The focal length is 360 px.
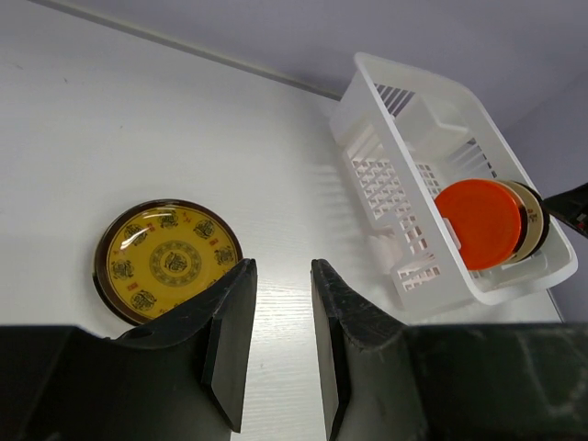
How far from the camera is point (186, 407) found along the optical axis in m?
0.06

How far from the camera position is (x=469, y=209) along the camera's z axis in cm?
58.6

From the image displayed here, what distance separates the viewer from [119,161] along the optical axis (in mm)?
441

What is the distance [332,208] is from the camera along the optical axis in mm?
575

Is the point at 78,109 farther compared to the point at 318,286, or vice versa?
the point at 78,109

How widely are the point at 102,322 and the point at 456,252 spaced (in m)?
0.40

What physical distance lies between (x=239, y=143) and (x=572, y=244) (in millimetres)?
742

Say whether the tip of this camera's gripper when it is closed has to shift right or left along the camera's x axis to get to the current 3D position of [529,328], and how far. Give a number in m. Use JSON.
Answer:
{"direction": "right", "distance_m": 0.028}

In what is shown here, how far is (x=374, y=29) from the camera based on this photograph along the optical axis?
2.113 ft

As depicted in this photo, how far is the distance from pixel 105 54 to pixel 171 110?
123 mm

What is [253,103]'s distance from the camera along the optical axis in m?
0.61

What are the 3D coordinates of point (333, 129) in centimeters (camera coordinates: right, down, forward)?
(6.7, -17.7, 65.9)

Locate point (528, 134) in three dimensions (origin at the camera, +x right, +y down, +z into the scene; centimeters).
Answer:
(57.6, -22.6, 88.3)

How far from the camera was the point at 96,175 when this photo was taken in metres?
0.42

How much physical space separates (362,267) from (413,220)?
103 millimetres

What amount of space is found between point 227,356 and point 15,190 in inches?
15.82

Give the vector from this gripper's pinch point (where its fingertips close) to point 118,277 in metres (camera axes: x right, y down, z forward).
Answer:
(-0.172, 0.035, 0.205)

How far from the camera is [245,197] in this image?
0.50 meters

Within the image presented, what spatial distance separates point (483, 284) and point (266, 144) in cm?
45.2

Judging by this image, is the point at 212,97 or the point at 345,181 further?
the point at 345,181

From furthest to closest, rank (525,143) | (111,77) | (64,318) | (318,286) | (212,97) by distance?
1. (525,143)
2. (212,97)
3. (111,77)
4. (64,318)
5. (318,286)

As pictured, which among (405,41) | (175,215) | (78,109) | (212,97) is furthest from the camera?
(405,41)

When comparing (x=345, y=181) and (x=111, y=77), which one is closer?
(x=111, y=77)

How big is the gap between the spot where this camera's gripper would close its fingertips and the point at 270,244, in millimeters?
337

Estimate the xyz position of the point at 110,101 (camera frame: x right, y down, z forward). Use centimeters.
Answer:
(-25.0, -16.7, 47.8)

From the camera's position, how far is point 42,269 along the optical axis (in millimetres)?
346

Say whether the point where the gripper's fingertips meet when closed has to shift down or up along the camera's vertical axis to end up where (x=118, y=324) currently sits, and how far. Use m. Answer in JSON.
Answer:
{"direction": "down", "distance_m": 0.082}
